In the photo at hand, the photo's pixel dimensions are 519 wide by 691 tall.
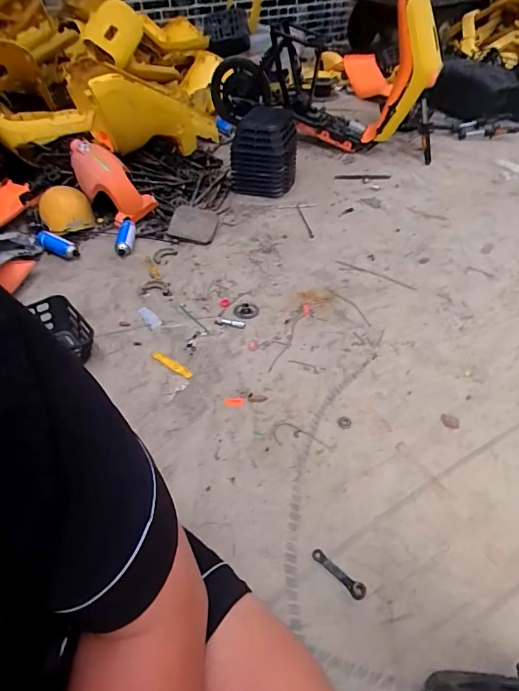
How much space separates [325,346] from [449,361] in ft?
1.230

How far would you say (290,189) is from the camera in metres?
2.000

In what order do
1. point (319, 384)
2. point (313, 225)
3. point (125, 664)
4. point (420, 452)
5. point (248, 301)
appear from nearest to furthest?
1. point (125, 664)
2. point (420, 452)
3. point (319, 384)
4. point (248, 301)
5. point (313, 225)

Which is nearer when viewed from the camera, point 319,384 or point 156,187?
point 319,384

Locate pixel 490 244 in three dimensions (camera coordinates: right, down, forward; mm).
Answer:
(921, -402, 1669)

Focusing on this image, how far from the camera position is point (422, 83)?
6.468 feet

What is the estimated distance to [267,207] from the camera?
189.2cm

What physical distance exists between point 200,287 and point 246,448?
0.654 meters

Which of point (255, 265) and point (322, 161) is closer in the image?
point (255, 265)

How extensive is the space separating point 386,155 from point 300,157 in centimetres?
52.6

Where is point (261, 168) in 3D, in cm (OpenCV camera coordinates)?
(1.0, -78.7, 186.7)

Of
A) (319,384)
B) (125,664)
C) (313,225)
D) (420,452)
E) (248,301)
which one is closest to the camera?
(125,664)

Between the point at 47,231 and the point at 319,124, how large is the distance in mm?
1555

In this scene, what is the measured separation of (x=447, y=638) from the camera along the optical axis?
799 mm

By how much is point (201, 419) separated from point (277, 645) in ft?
2.617

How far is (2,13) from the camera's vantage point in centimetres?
178.2

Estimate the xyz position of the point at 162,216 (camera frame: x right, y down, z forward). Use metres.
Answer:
(-0.408, -0.542, 1.764)

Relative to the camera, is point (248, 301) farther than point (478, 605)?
Yes

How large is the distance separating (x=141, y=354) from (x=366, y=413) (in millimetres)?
678

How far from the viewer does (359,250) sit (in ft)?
5.576

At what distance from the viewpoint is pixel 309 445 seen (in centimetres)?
107.4

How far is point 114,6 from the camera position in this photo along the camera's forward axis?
2.244m

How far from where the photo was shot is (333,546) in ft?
2.936
